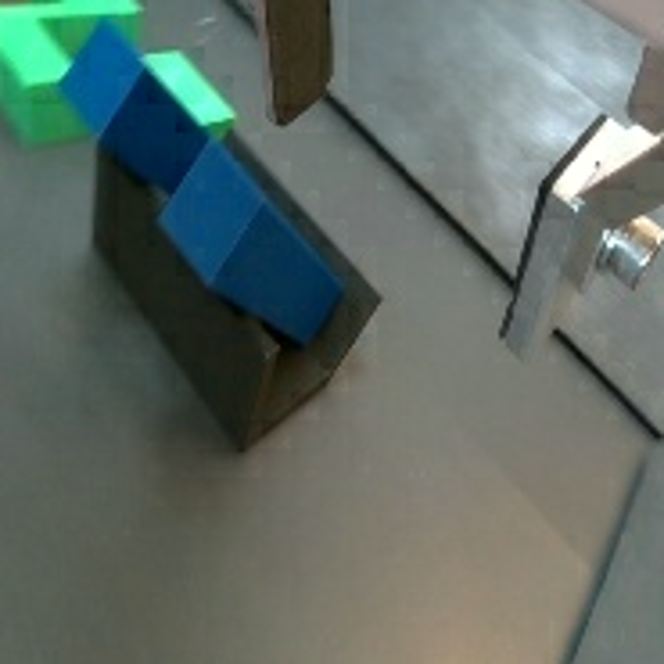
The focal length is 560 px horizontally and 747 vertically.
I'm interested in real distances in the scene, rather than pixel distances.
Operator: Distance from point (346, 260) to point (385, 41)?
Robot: 0.227m
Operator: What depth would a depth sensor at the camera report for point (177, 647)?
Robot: 0.201m
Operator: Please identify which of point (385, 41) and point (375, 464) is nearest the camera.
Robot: point (375, 464)
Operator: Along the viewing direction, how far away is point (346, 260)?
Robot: 0.291m
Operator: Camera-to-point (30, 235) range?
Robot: 0.282m
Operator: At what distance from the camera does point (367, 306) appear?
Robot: 0.284m
